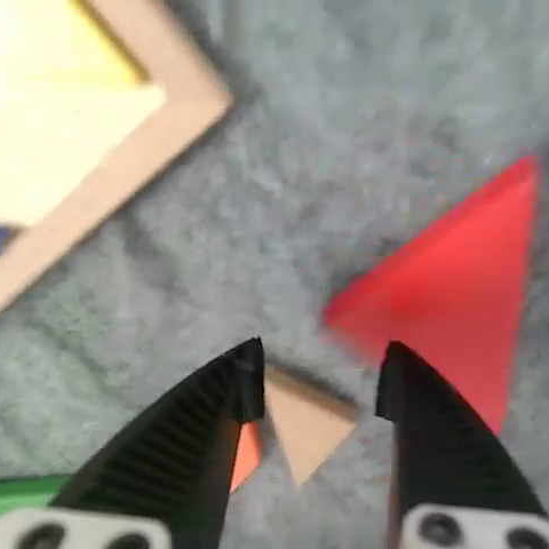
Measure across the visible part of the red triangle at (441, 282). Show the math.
Real span ≈ 4.1 cm
Opposite edges: (369, 272), (523, 295)
Apparent span = √((523 - 369)² + (295 - 272)²) = 156 px
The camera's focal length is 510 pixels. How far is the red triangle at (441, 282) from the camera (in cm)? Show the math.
Depth = focal length · real span / apparent span = 510 · 4.1 / 156 = 13.4 cm
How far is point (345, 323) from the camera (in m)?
0.140
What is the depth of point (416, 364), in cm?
11.7
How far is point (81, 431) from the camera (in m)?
0.167
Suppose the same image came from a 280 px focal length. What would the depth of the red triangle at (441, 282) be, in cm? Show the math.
Depth = focal length · real span / apparent span = 280 · 4.1 / 156 = 7.4 cm
